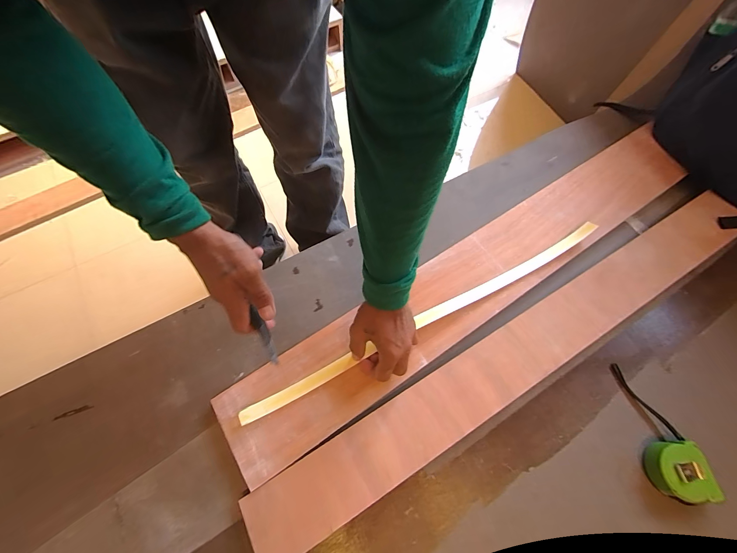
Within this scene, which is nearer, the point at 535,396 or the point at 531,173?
the point at 535,396

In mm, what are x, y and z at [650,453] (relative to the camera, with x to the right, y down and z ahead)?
(417, 262, 457)

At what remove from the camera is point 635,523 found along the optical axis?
43.0 centimetres

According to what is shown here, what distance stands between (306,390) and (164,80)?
48.3 centimetres

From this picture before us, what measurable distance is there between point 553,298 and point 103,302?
3.871 ft

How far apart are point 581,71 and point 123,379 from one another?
5.051ft

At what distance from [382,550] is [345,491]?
90 millimetres

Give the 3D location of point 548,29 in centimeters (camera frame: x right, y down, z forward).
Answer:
(66.8, -91.7, 114.7)

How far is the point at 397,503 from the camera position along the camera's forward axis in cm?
45.0

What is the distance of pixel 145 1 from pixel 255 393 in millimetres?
516

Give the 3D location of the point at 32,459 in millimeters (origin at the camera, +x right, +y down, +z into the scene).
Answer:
(-492, 268, 454)

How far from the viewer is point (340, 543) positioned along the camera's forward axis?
42.8 cm

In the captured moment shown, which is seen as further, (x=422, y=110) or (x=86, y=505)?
(x=86, y=505)

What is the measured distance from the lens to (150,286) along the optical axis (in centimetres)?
99.1

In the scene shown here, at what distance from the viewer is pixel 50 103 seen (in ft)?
0.836

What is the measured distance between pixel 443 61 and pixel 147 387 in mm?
606

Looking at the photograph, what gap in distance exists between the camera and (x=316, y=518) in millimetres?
417

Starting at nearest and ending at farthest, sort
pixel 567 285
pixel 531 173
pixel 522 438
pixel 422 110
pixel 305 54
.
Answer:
1. pixel 422 110
2. pixel 305 54
3. pixel 522 438
4. pixel 567 285
5. pixel 531 173

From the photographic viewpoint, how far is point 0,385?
82.4 centimetres

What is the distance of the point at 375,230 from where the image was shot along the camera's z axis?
1.086 feet

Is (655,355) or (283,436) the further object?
(655,355)

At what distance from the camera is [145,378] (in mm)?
513

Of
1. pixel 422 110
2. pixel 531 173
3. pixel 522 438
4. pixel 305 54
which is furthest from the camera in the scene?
pixel 531 173
